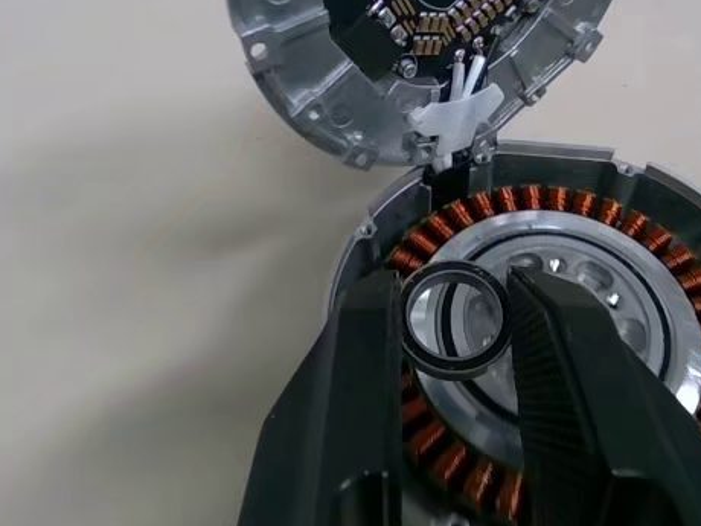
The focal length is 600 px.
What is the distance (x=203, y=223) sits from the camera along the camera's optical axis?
170 millimetres

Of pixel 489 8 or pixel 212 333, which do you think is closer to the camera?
pixel 489 8

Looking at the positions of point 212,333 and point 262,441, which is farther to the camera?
point 212,333

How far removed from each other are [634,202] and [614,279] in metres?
0.025

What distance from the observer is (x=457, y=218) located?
0.453 feet

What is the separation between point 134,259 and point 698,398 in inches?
5.44

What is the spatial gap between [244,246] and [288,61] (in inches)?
2.72

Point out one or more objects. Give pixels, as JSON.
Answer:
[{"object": "small dark ring", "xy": [454, 317]}]

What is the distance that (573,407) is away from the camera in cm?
6.5

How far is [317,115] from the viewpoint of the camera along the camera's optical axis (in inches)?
4.48

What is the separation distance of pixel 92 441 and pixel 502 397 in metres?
0.091

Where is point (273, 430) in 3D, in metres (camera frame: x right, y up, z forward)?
(-0.008, -0.019, 0.069)

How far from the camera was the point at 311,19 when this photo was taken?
0.102 m

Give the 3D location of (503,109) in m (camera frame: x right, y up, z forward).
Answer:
(0.036, 0.036, 0.138)

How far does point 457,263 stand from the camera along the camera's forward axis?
0.110 m

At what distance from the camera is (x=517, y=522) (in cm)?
10.0

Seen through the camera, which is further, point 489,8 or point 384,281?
point 489,8

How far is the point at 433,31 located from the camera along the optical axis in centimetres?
12.0
